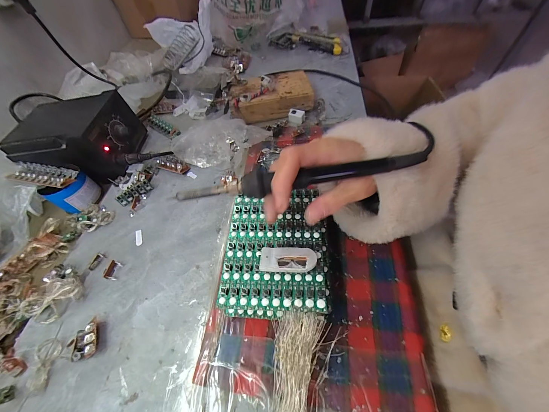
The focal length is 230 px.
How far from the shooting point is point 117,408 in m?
0.205

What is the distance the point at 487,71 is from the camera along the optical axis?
1634 millimetres

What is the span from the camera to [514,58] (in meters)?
1.573

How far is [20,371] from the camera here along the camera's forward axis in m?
0.222

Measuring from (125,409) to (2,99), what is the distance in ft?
1.772

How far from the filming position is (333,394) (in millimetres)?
197

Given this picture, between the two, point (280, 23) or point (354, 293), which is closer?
point (354, 293)

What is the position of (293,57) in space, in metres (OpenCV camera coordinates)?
(0.046, -0.355, 0.560)

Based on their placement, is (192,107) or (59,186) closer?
(59,186)

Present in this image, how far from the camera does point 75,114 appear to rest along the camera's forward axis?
1.072ft

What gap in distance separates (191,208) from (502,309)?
32.2 cm

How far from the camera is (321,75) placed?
49.2 cm

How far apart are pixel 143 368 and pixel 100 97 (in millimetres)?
362

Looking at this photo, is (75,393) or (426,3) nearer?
(75,393)

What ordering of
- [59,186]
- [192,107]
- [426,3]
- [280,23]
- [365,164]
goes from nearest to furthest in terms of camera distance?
[365,164], [59,186], [192,107], [280,23], [426,3]

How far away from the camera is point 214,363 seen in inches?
8.51

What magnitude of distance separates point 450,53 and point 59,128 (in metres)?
2.124

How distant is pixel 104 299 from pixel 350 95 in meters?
0.495

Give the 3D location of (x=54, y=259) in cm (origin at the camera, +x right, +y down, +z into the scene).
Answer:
(-28.0, 6.8, 29.8)

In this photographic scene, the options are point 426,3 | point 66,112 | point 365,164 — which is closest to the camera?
point 365,164

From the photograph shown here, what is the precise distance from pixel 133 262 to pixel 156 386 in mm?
135

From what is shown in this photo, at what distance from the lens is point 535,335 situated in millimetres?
141

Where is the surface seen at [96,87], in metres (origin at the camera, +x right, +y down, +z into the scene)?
(-0.392, -0.259, 0.514)
